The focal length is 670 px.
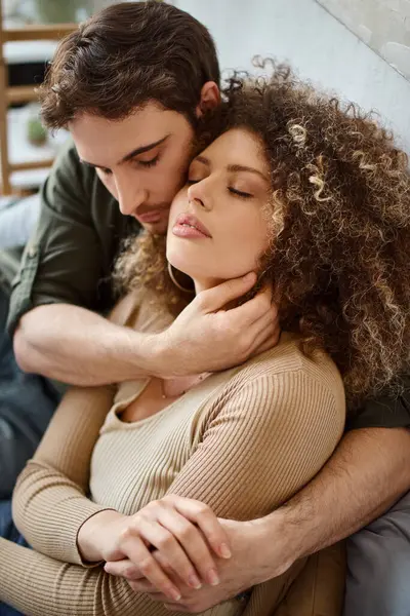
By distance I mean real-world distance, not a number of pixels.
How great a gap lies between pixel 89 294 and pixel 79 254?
4.2 inches

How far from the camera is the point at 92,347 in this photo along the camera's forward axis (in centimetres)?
139

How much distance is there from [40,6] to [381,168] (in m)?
2.16

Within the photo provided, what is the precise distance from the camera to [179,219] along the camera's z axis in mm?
1184

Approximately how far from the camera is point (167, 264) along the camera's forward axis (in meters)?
1.44

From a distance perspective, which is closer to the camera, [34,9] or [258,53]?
[258,53]

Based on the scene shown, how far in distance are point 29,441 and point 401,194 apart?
958 mm

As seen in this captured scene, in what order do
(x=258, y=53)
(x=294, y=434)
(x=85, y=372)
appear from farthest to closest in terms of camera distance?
(x=258, y=53), (x=85, y=372), (x=294, y=434)

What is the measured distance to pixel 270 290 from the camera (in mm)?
1165

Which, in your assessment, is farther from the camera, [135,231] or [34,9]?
[34,9]

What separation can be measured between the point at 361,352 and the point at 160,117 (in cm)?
56

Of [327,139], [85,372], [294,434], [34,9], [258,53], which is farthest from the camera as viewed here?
[34,9]

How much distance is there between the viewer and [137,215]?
4.56ft

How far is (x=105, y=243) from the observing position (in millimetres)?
1625

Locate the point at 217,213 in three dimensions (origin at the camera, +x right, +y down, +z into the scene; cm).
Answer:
(2, -16, 115)

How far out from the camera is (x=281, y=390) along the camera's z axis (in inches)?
39.5

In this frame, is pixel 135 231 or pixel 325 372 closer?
pixel 325 372

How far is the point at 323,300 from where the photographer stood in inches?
47.8

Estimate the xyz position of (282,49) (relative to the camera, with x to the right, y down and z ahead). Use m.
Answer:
(0.19, -0.63, 1.64)

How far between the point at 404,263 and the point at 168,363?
454 millimetres

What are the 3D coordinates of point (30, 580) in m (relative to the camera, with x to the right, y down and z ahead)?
(-0.30, 0.47, 1.16)

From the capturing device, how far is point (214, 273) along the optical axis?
1.16 metres

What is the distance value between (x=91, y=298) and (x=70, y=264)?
117mm
